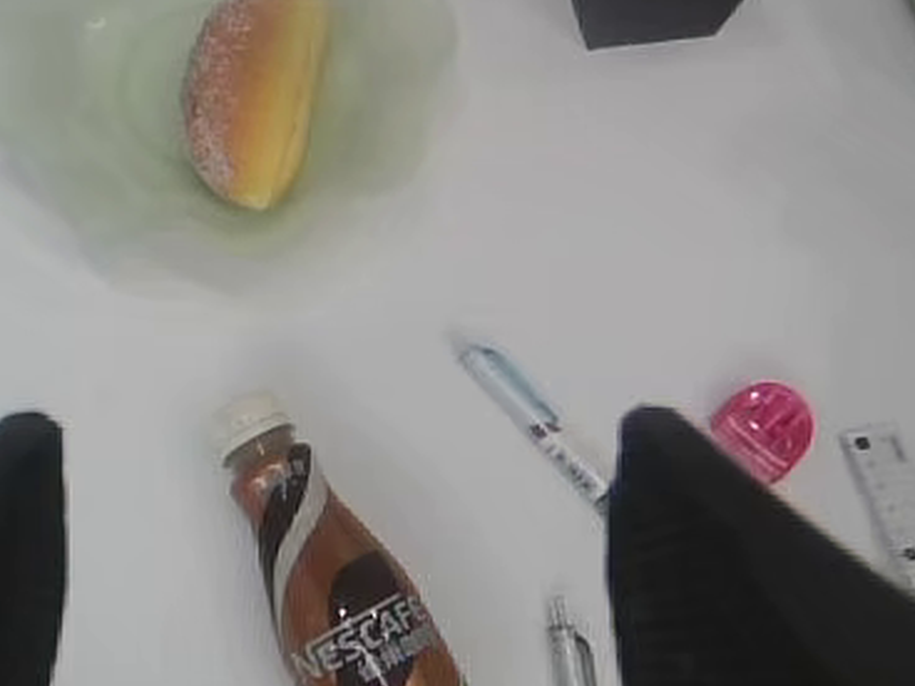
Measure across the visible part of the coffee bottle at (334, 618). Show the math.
Actual size ≈ 5.5 cm
Endpoints: (280, 645), (411, 580)
Size in the image = √((411 − 280)² + (645 − 580)²) = 146 px
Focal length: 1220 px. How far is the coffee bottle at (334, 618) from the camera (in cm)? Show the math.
Depth = focal length × actual size / size in the image = 1220 × 5.5 / 146 = 46.0 cm
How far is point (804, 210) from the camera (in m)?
0.60
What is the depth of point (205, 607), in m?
0.50
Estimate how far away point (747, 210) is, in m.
0.60
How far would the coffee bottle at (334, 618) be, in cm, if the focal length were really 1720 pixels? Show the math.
Depth = focal length × actual size / size in the image = 1720 × 5.5 / 146 = 64.8 cm
